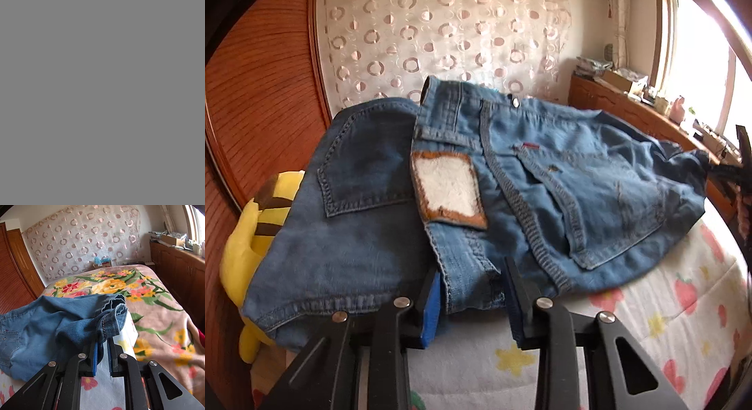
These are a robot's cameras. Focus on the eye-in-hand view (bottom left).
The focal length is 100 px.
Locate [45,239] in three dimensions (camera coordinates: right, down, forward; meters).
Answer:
(-1.070, -1.321, 1.314)

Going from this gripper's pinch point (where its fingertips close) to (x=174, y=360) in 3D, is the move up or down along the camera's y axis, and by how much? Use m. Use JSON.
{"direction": "down", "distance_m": 0.123}

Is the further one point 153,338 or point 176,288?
point 176,288

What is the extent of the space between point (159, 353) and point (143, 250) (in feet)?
6.046

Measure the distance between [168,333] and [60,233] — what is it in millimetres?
2035

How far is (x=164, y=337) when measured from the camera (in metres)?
0.304

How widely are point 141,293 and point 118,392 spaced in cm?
58.9

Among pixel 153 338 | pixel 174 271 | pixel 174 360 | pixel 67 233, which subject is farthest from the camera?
pixel 67 233

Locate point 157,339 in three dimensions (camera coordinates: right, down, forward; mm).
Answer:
(203, 116, 306)

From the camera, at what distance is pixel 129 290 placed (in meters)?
0.683

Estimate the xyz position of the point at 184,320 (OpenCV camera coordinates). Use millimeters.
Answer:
(371, 55, 327)

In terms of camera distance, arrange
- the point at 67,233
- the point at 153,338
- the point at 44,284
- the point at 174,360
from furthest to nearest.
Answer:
the point at 44,284 > the point at 67,233 > the point at 153,338 > the point at 174,360

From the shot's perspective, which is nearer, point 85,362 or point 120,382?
point 85,362

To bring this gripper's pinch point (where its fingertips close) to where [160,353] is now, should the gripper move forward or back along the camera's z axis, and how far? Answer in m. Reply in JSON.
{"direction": "forward", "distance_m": 0.132}

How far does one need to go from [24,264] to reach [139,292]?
2084mm

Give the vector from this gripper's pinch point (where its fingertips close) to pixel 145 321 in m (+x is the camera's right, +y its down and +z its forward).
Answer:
(0.189, 0.017, 0.277)

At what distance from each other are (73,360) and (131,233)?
1.907 m

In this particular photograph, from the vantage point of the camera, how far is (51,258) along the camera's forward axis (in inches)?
62.95

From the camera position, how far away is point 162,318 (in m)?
0.385

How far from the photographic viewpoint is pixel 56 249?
1491mm

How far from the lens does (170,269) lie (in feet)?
3.687

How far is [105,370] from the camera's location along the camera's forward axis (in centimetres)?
13.2

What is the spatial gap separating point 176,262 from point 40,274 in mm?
2506

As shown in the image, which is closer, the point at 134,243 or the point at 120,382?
the point at 120,382

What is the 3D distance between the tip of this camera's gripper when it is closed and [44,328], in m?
0.121

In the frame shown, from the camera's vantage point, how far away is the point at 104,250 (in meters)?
1.581

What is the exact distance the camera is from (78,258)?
5.451ft
